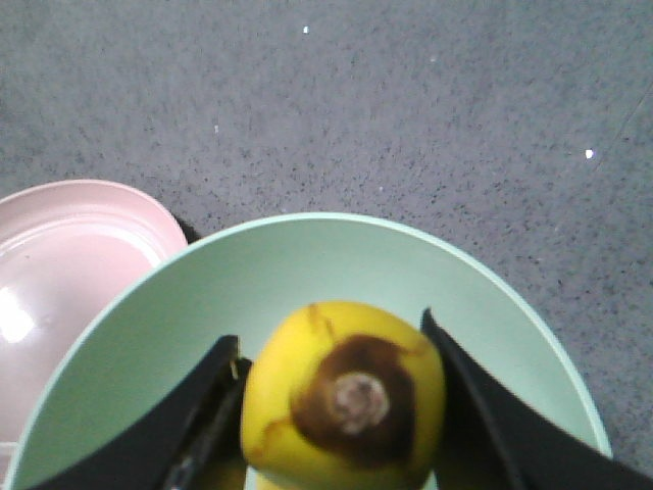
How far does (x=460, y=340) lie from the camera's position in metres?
0.21

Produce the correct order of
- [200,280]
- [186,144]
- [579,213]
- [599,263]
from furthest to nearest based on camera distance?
[186,144] > [579,213] > [599,263] > [200,280]

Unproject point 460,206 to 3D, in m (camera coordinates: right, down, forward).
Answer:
(0.093, -0.018, 0.340)

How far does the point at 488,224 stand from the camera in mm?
329

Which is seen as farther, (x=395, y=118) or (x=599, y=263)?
(x=395, y=118)

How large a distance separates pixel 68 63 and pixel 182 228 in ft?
0.79

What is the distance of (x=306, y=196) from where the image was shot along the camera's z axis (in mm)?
357

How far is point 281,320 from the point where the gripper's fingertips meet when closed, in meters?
0.13

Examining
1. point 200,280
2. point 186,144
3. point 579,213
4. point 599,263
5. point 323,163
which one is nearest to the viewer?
point 200,280

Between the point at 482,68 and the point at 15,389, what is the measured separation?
1.316 feet

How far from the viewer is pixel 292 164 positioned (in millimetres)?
376

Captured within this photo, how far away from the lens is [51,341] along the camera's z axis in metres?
0.31

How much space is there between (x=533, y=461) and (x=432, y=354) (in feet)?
0.09

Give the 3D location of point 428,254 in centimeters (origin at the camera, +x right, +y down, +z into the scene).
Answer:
(4.4, 0.9, 21.2)

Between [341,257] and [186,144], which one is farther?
[186,144]

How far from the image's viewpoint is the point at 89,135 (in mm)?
415

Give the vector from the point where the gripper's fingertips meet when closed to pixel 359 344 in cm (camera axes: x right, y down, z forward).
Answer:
(0.3, -1.4, -3.5)

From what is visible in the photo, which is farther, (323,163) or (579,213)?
(323,163)

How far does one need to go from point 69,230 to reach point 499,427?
348 millimetres

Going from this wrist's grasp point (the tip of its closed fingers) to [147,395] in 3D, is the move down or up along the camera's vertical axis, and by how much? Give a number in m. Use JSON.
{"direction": "down", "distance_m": 0.039}

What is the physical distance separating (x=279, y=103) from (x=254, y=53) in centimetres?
7.4

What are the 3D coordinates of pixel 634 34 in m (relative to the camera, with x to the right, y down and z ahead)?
(0.260, -0.167, 0.424)

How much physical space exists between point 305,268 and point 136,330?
0.253 ft

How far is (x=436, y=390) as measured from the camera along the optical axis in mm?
83

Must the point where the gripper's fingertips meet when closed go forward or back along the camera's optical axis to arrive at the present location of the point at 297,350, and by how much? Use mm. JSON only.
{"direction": "back", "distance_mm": 34}

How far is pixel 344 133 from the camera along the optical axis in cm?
39.0

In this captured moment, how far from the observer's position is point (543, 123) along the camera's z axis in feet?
1.23
